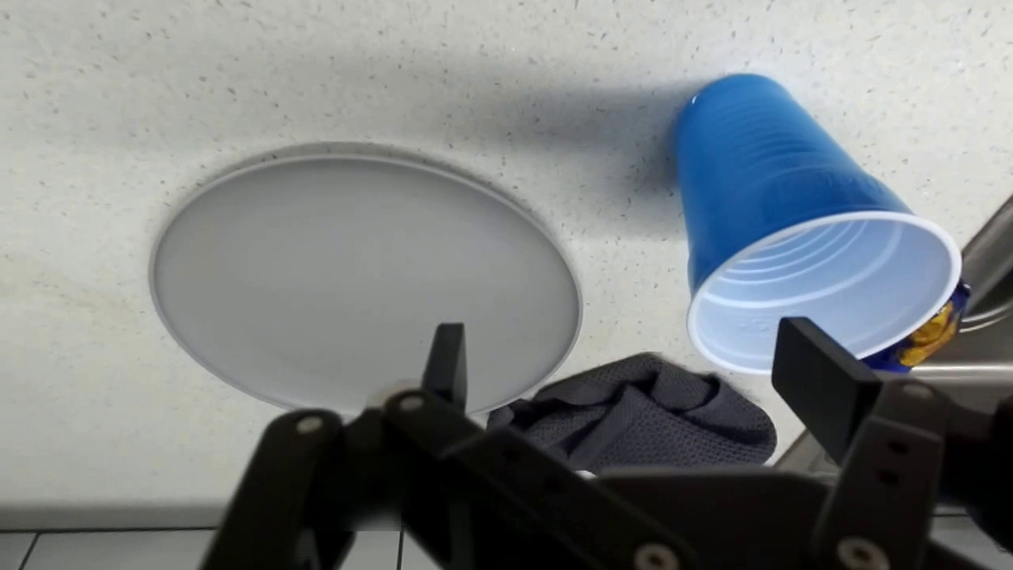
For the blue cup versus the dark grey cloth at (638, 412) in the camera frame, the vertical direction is up.
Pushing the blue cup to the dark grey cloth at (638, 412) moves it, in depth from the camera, farther
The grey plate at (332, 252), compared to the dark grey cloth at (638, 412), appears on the left side in the image.
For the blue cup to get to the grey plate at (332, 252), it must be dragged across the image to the left.
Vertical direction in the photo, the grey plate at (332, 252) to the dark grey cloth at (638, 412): down.
